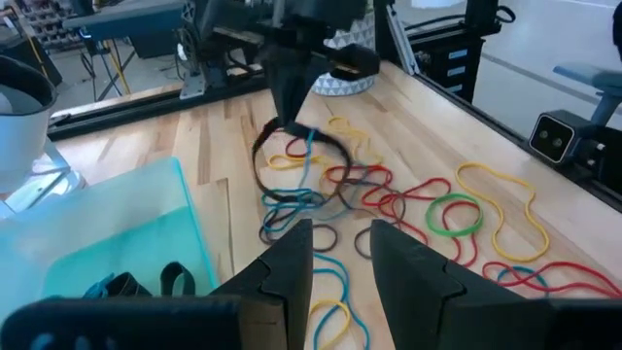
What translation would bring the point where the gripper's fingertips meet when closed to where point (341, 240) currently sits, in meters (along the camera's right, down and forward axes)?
(0.018, 0.043, 0.205)

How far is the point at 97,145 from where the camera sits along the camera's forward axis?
573 millimetres

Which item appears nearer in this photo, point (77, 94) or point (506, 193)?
point (506, 193)

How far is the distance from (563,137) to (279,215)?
311 millimetres

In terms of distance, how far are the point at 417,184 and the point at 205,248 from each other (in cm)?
24.4

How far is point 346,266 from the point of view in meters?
0.290

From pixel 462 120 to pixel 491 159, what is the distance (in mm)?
100

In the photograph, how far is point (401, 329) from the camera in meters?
0.079

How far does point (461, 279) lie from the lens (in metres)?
0.065

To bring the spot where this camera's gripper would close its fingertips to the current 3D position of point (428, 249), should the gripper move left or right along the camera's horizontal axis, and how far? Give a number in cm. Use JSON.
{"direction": "right", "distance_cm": 1.9}

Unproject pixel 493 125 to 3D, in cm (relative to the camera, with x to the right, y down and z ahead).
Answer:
(24.7, -7.2, 43.1)

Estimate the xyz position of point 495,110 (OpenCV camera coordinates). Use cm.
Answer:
(110.3, -41.2, 190.0)

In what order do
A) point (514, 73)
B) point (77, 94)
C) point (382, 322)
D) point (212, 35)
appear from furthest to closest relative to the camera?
point (77, 94)
point (514, 73)
point (212, 35)
point (382, 322)

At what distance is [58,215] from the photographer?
0.337m

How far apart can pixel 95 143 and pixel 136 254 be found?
34.7cm

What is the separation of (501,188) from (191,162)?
41.1 cm

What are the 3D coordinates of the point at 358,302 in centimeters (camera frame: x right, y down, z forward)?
(3.7, 10.4, 26.1)

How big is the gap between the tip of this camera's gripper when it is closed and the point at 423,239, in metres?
0.217

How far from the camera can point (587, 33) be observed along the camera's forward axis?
177.8cm

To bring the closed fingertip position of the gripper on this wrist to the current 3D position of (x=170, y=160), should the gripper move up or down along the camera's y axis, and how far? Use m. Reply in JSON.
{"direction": "up", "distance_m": 0.039}

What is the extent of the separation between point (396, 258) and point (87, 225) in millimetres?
393

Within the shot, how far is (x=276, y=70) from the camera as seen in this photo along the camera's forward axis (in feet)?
1.049

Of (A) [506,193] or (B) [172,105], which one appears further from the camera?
(B) [172,105]

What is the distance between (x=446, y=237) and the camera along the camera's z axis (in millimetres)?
298

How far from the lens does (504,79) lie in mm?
2199

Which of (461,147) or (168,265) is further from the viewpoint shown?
(461,147)

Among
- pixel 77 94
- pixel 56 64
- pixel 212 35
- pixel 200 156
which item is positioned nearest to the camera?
pixel 212 35
